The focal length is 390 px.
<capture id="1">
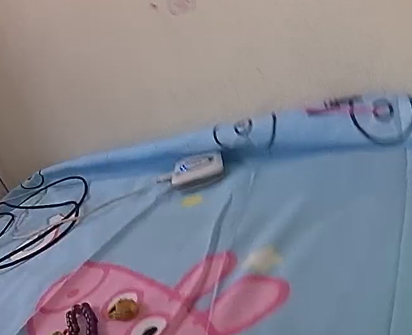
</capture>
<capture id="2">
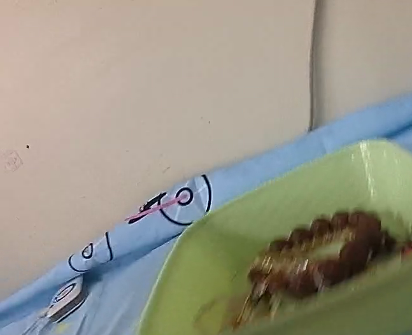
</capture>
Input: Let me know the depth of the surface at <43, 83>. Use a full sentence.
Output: From where the picture was taken, the surface at <43, 83> is about 48.0 cm away.
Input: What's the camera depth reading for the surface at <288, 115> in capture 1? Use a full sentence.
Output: Seen from the camera, the surface at <288, 115> in capture 1 lies at a depth of 42.2 cm.
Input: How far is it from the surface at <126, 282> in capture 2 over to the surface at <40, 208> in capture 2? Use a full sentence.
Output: A string stretched from the surface at <126, 282> in capture 2 to the surface at <40, 208> in capture 2 would measure 20.2 cm.
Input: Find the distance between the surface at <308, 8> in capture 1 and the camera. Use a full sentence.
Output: The camera sees the surface at <308, 8> in capture 1 at a depth of 39.6 cm.
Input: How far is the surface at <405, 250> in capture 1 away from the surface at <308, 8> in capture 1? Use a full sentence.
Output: The surface at <308, 8> in capture 1 lies at a distance from the surface at <405, 250> in capture 1 of about 28.9 cm.
